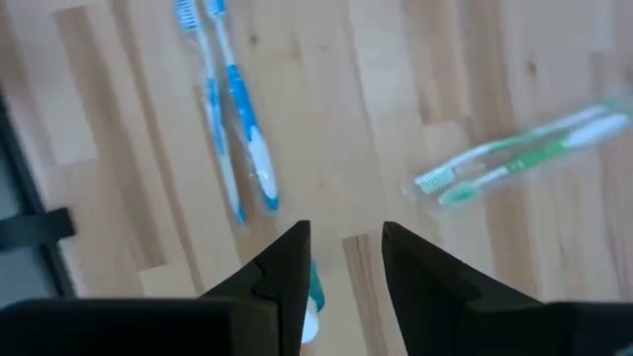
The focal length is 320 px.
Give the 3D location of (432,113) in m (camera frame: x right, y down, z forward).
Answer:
(0.097, -0.056, 0.269)

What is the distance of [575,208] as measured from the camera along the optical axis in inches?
11.43

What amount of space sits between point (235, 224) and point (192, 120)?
0.305 ft

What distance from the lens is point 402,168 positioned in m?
0.274

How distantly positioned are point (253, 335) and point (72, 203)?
28.7 cm

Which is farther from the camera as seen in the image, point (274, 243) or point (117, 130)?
point (117, 130)

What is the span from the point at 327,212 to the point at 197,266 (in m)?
0.121

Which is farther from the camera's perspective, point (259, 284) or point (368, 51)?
point (368, 51)

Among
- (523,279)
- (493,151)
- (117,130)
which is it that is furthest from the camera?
(523,279)

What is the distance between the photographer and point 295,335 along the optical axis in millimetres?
77

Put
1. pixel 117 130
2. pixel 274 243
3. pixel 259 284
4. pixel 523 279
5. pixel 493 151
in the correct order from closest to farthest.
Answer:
pixel 259 284 → pixel 274 243 → pixel 117 130 → pixel 493 151 → pixel 523 279

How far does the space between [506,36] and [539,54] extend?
0.034 metres

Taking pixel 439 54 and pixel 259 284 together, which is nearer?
pixel 259 284

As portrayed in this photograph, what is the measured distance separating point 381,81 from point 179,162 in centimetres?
17.8

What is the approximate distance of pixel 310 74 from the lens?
25.8 centimetres

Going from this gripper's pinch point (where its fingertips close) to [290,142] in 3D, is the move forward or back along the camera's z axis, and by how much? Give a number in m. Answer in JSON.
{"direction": "forward", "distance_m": 0.155}

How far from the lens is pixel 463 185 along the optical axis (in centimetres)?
27.3

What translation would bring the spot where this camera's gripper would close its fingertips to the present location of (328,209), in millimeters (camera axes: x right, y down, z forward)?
(-1, 7, 165)

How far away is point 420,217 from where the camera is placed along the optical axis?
281mm

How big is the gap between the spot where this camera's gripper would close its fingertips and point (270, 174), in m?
0.161

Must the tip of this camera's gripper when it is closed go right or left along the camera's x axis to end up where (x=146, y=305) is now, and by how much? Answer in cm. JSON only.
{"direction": "left", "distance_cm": 2.9}

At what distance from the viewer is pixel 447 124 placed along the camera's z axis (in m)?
0.271

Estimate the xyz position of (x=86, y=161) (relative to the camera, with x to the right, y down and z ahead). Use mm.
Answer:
(-186, -15, 255)

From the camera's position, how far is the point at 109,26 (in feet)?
0.796

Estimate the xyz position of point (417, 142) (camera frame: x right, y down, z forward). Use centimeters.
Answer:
(8.5, -3.1, 27.2)

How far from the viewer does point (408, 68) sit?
26.3 cm

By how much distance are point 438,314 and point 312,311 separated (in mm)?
147
